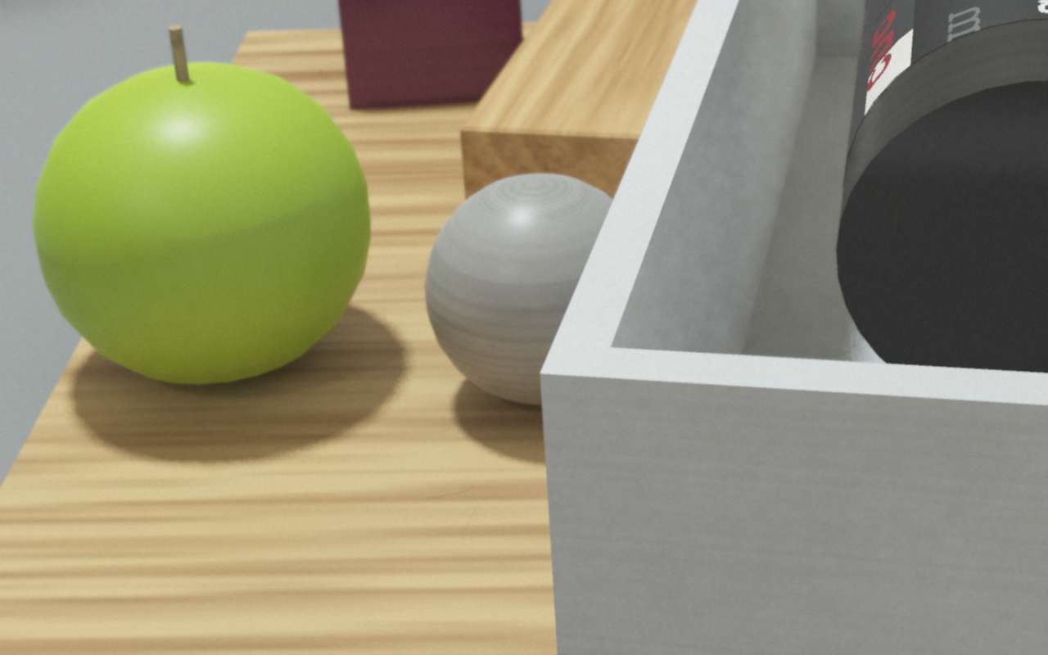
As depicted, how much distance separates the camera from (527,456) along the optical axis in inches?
13.58

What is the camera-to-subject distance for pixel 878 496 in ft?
0.717

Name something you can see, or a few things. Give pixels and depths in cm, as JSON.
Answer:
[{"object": "ball", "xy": [511, 277], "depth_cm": 33.5}]

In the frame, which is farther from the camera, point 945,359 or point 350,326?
point 350,326

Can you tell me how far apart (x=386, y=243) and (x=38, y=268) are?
7.8cm

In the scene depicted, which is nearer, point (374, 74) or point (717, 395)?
point (717, 395)

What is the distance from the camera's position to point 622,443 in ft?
0.731

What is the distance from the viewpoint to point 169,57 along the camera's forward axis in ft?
1.779

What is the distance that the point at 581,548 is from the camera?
23.1 centimetres

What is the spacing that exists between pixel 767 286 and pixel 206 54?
21.8 cm

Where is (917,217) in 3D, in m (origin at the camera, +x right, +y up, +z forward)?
(0.048, 0.013, 0.233)

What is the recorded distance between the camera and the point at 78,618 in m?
0.310

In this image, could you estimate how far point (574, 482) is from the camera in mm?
227

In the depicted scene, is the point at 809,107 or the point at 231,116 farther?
the point at 809,107

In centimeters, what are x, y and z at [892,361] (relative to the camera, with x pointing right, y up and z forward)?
(4.7, -0.4, 24.6)

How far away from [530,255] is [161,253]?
6.5cm

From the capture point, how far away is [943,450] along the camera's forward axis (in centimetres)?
21.4

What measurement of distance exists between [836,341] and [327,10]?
253 millimetres
